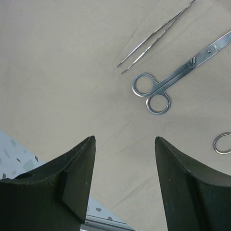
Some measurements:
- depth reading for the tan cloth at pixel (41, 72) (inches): 10
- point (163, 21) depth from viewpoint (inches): 7
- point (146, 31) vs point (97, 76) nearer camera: point (146, 31)
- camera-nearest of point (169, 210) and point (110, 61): point (169, 210)
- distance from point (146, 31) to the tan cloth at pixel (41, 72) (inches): 6
